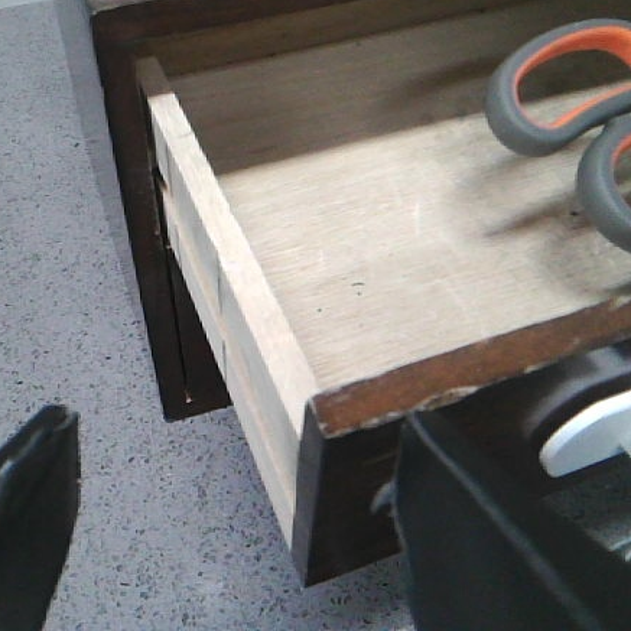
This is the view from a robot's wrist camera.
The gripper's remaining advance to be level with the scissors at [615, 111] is 0.13 m.
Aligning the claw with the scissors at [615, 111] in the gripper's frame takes 0.12 m to the right and 0.04 m up.
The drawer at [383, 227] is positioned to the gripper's right.
